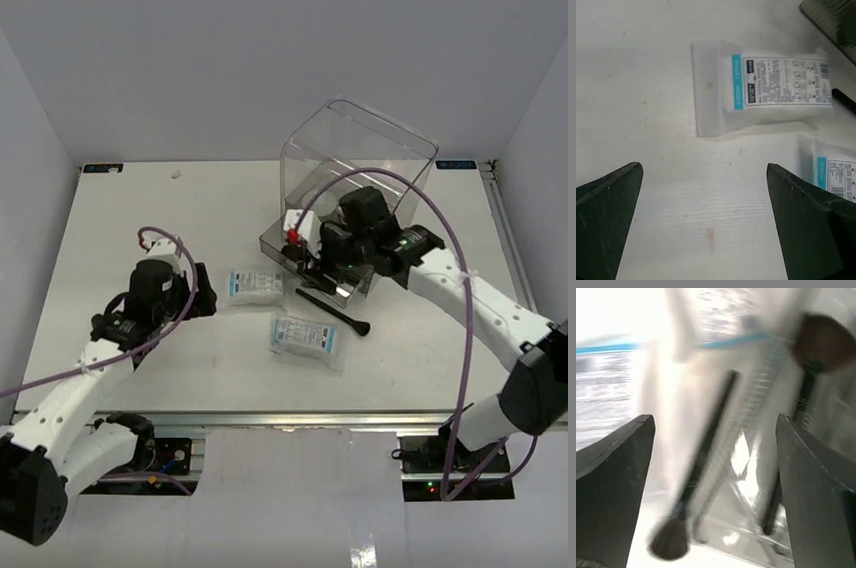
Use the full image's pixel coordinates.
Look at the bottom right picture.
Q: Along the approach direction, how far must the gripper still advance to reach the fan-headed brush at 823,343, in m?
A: 0.126 meters.
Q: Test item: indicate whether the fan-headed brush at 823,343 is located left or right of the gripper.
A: Right.
